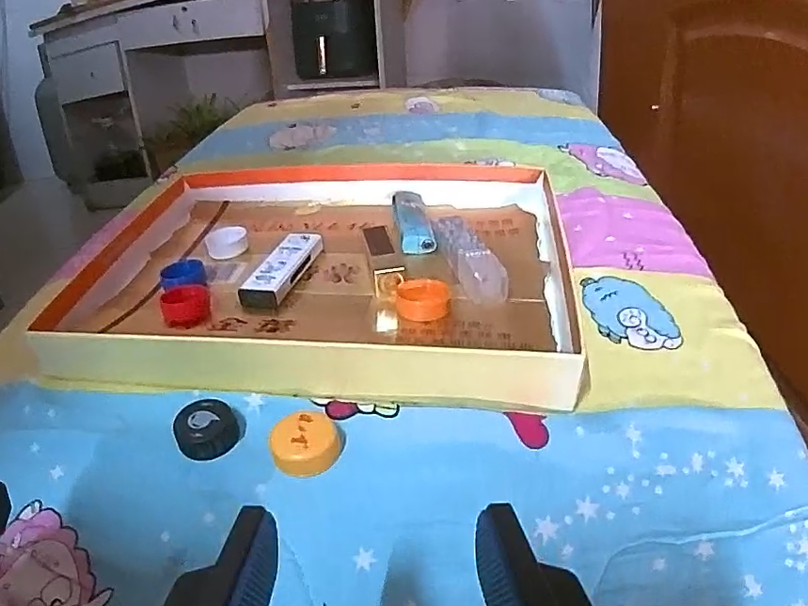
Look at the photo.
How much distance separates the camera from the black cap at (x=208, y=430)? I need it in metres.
0.252 metres.
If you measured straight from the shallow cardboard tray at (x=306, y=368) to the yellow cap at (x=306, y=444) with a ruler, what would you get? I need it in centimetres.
4.0 centimetres.
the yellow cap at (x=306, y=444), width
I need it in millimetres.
31 millimetres.
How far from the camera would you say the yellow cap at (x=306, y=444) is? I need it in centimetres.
24.3 centimetres.
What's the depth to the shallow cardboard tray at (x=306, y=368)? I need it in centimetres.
26.6 centimetres.
